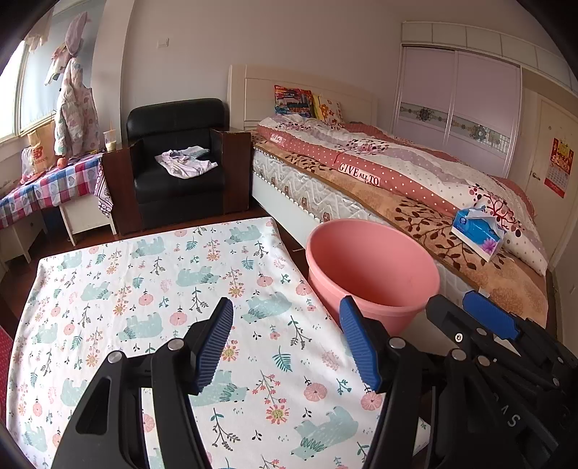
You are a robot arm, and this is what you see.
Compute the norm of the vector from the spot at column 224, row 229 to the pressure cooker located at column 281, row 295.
This photo doesn't show any pressure cooker.
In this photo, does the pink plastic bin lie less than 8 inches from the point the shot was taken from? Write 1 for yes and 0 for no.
0
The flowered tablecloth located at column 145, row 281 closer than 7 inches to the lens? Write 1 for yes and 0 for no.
0
